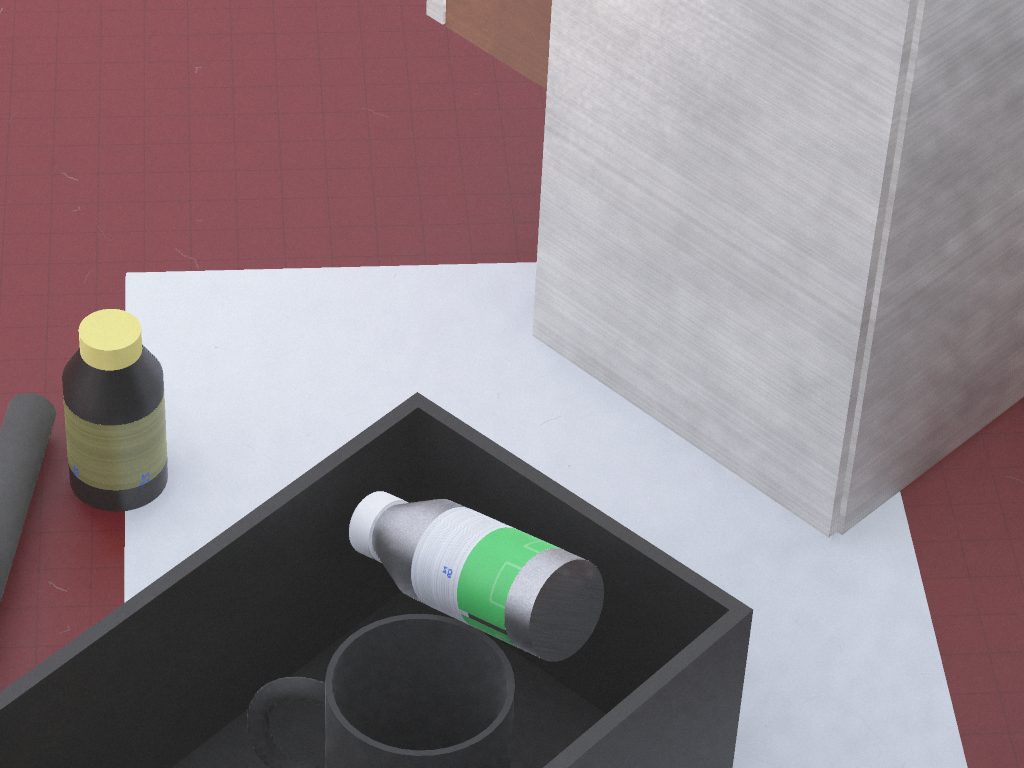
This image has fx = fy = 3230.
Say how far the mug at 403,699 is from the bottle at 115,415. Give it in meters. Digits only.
0.22
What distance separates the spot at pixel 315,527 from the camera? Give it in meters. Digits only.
1.48
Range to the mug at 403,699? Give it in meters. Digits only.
1.46
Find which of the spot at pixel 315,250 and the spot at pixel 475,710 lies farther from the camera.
spot at pixel 315,250
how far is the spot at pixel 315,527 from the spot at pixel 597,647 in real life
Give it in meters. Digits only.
0.14
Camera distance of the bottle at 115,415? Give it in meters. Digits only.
1.56
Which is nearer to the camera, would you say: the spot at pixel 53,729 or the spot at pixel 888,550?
spot at pixel 53,729
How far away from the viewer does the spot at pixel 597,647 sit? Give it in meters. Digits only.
1.49
